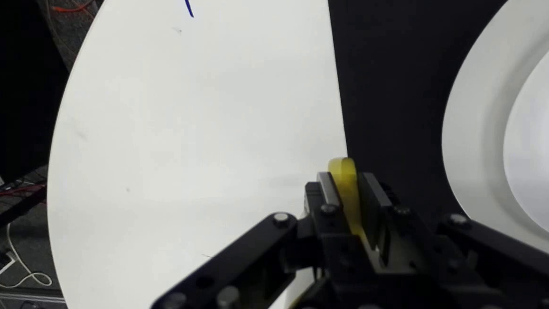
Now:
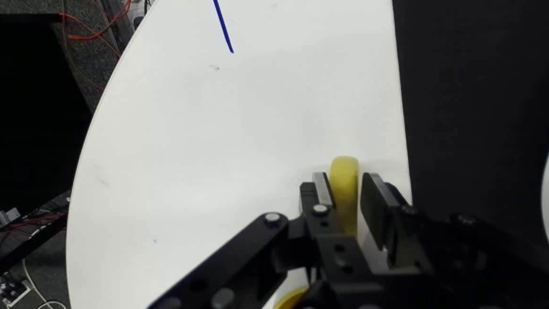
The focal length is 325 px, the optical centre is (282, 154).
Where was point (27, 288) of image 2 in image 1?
[11, 259]
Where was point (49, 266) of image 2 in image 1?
[33, 239]
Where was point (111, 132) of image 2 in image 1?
[87, 88]
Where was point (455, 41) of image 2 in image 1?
[377, 13]
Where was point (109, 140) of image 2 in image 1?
[85, 96]
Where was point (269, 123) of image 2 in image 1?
[226, 82]
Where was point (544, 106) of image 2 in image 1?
[448, 71]
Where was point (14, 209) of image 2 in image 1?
out of view
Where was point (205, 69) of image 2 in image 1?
[169, 32]
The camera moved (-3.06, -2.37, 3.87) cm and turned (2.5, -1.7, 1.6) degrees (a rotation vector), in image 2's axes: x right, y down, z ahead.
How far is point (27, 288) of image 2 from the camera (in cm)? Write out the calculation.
Match in image 1: (11, 259)
Lens distortion: small
With the camera's turn undone = (11, 259) rotated by (-2.5, 1.7, -1.6) degrees = (26, 280)
Shift in y = 280 - 288 = -8 px, too small to triangulate
Depth by eye: about 161.0 cm
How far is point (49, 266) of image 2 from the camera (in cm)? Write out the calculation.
Match in image 1: (33, 239)
Lens distortion: small
With the camera's turn undone = (33, 239) rotated by (-2.5, 1.7, -1.6) degrees = (48, 259)
Shift in y = 259 - 266 = -7 px, too small to triangulate
Depth by eye: about 152.2 cm
